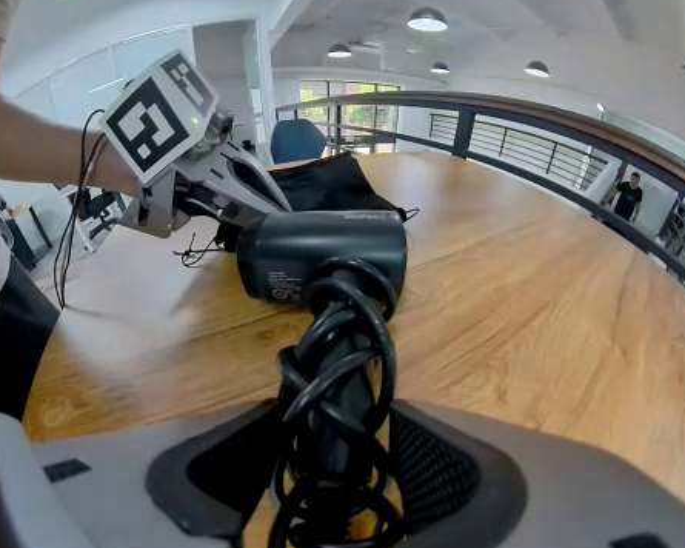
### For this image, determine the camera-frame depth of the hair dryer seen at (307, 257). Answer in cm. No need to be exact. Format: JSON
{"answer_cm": 14}

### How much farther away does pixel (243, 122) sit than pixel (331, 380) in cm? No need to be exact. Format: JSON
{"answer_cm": 431}

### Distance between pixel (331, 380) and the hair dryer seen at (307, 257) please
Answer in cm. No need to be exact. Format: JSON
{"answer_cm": 7}

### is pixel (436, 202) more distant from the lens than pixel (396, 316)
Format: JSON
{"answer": true}

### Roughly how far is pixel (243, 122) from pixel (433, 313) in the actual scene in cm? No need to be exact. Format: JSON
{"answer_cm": 587}

